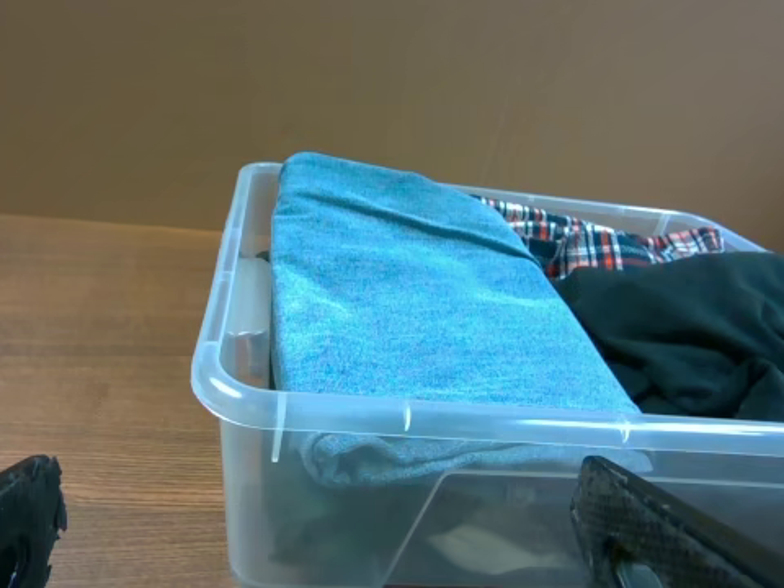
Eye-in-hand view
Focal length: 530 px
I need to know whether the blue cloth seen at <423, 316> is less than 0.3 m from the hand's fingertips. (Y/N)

Y.

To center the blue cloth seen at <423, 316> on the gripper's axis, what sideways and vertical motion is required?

Right 0.055 m and down 0.062 m.

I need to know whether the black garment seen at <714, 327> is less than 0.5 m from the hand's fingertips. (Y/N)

Y.

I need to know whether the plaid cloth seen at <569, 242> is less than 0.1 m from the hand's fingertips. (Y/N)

N.

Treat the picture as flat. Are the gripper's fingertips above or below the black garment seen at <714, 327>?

Below.

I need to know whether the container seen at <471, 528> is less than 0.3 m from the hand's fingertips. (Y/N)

Y.

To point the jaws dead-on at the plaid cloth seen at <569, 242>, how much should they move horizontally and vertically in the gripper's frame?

Right 0.180 m and down 0.062 m.

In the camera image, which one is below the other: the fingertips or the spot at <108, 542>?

The spot at <108, 542>.

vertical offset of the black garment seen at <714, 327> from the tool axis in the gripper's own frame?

Down 0.060 m.

